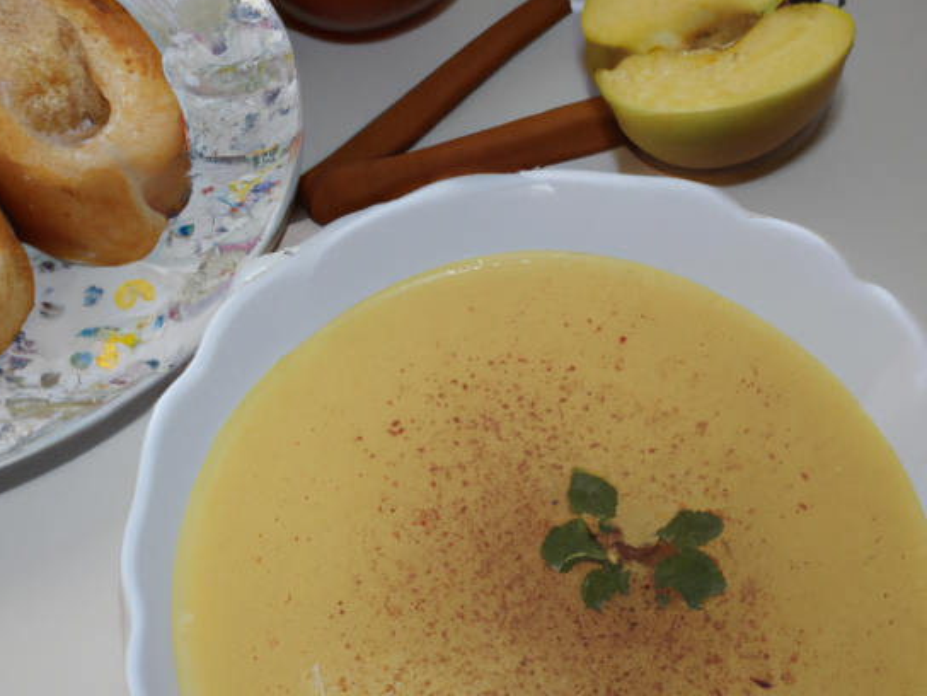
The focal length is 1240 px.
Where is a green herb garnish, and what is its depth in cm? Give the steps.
Position in the image: (616, 551)
Endpoints: (552, 527), (725, 579)
Apparent size = sqrt((725 - 552)**2 + (579 - 527)**2) = 181 px
Actual size ~ 4.1 cm
Depth = focal length * actual size / apparent size = 1240 * 4.1 / 181 = 28.1 cm
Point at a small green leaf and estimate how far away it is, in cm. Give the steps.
Position in the image: (690, 577)
Endpoints: (655, 567), (725, 589)
Apparent size = sqrt((725 - 655)**2 + (589 - 567)**2) = 73 px
Actual size ~ 1.7 cm
Depth = focal length * actual size / apparent size = 1240 * 1.7 / 73 = 28.9 cm
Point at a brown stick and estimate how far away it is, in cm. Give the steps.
Position in the image: (471, 156)
Endpoints: (307, 207), (614, 118)
Apparent size = sqrt((614 - 307)**2 + (207 - 118)**2) = 320 px
Actual size ~ 8.0 cm
Depth = focal length * actual size / apparent size = 1240 * 8.0 / 320 = 31.0 cm
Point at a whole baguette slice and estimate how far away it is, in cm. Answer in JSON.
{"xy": [58, 110], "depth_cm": 29.8}
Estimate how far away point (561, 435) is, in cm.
29.4
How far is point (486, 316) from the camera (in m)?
0.299
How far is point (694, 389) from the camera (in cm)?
29.4
